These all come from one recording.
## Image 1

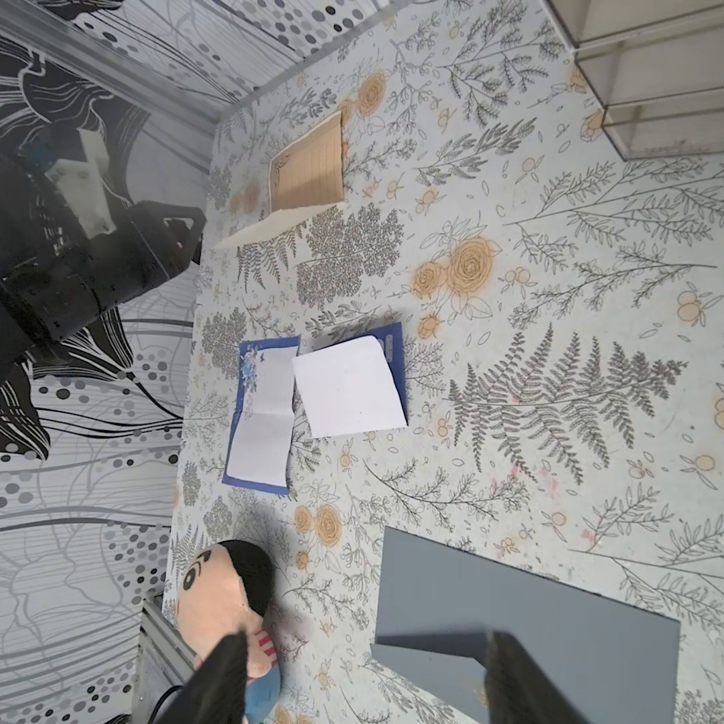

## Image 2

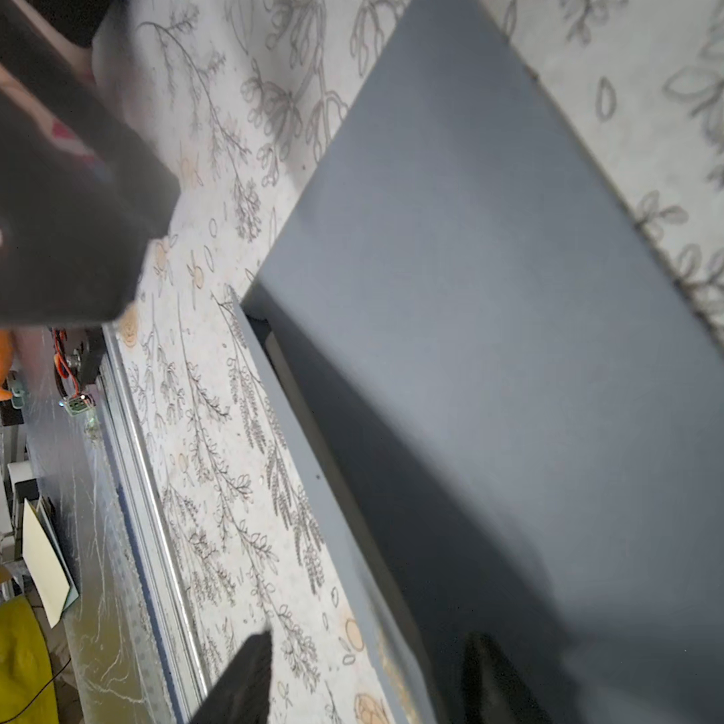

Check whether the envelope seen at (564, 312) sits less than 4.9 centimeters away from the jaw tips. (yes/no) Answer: no
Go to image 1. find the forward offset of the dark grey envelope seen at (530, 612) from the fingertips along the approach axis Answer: approx. 15.5 centimeters
